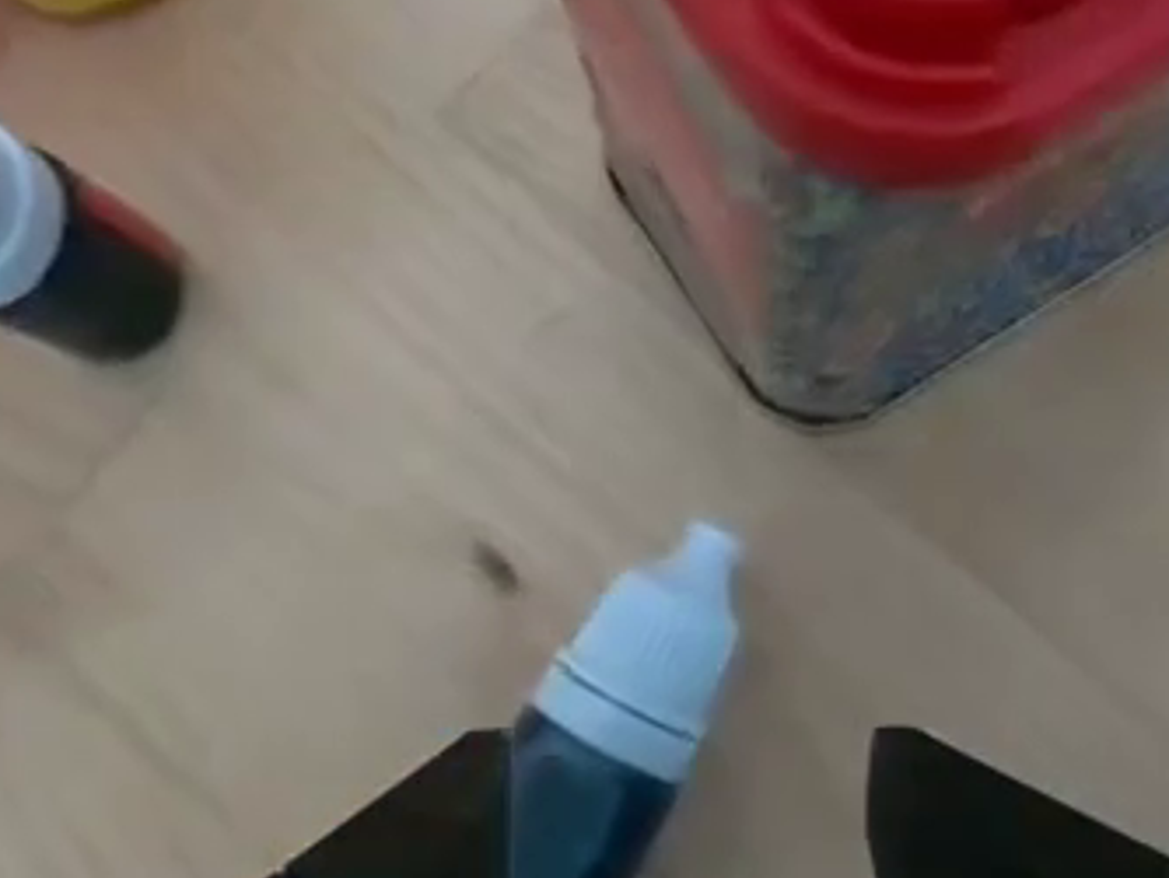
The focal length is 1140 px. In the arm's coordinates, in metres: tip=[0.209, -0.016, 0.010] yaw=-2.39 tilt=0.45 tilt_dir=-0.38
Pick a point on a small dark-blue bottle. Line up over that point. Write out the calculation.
Small dark-blue bottle: at (607, 778)
Spot straight below the gripper: (700, 762)
Offset right in the image ≈ -0.009 m
Offset up in the image ≈ -0.001 m
Image right, in the arm's axes = (cos(yaw), sin(yaw)) = (cos(-2.39), sin(-2.39)) = (-0.731, -0.683)
Image up, in the arm's axes = (-sin(yaw), cos(yaw)) = (0.683, -0.731)
Move = offset right · image right + offset up · image up = -0.009 · (-0.731, -0.683) + (-0.001) · (0.683, -0.731) = (0.006, 0.007) m
New position = tip + move = (0.209, -0.016) + (0.006, 0.007) = (0.215, -0.009) m
Distance to move = √(0.006² + 0.007²) = 0.009 m
Lined up before moving (within 0.02 m)? 0.009 < 0.02, so yes
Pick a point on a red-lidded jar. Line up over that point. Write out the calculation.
Red-lidded jar: at (995, 155)
Spot straight below the gripper: (700, 762)
Offset right in the image ≈ 0.020 m
Offset up in the image ≈ 0.037 m
Image right, in the arm's axes = (cos(yaw), sin(yaw)) = (cos(-2.39), sin(-2.39)) = (-0.731, -0.683)
Image up, in the arm's axes = (-sin(yaw), cos(yaw)) = (0.683, -0.731)
Move = offset right · image right + offset up · image up = 0.020 · (-0.731, -0.683) + 0.037 · (0.683, -0.731) = (0.011, -0.041) m
New position = tip + move = (0.209, -0.016) + (0.011, -0.041) = (0.220, -0.057) m
Distance to move = √(0.011² + (-0.041)²) = 0.042 m
Lined up before moving (within 0.02 m)? 0.042 ≥ 0.02, so no
